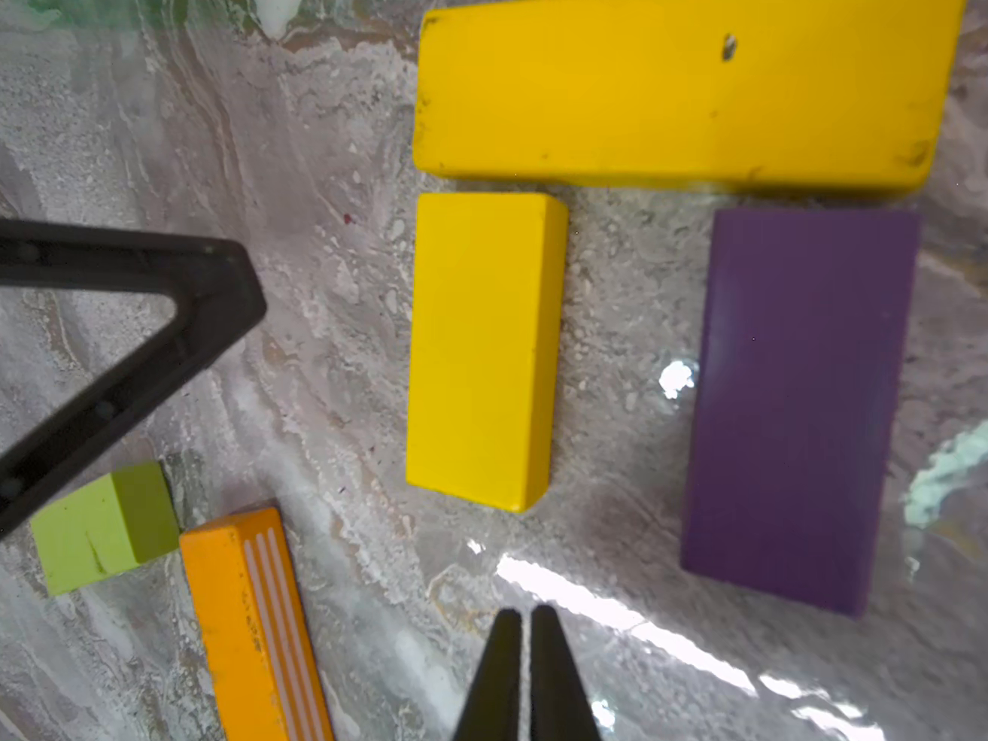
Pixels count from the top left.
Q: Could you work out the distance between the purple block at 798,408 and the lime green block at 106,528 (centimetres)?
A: They're about 20.4cm apart.
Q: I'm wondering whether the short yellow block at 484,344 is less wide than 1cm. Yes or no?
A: No
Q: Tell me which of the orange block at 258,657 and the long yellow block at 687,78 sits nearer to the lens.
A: The nearer one is the long yellow block.
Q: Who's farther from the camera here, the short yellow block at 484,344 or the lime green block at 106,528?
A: The lime green block, I'd say.
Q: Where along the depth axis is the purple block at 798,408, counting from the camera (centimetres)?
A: About 8.2cm from the camera.
